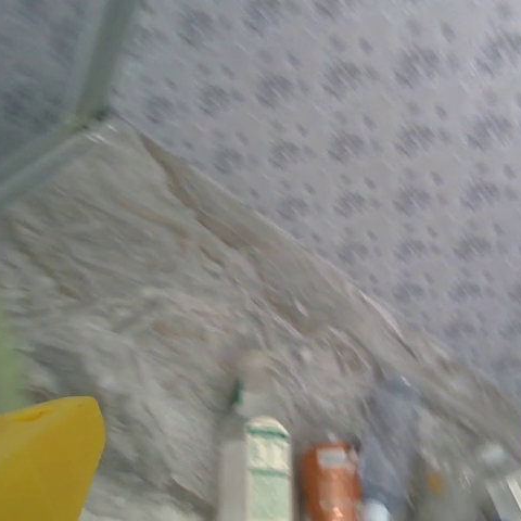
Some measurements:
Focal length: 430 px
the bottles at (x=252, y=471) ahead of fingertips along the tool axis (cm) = 17.4
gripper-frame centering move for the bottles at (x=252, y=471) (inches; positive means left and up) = +1.9, -9.4
